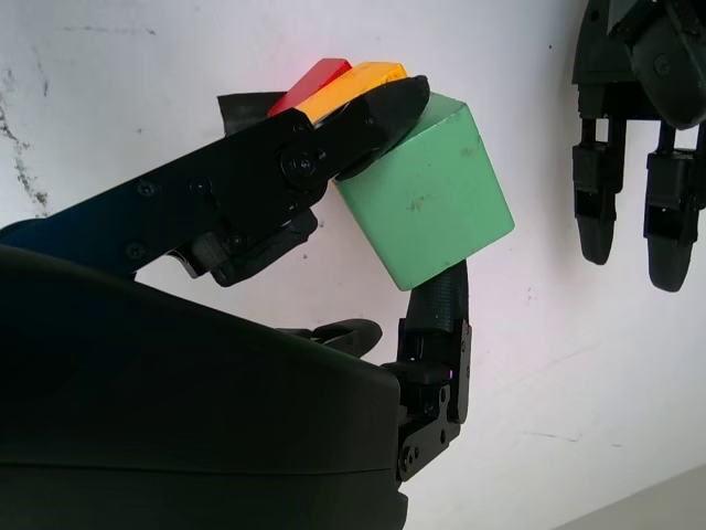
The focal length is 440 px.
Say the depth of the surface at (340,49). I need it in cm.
25.7 cm
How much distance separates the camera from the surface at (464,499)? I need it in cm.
50.1 cm
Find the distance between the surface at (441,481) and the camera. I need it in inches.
18.5 in
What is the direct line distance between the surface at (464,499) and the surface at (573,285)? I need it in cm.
28.0 cm
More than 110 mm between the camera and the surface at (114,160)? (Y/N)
Y
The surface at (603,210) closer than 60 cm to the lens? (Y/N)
Y
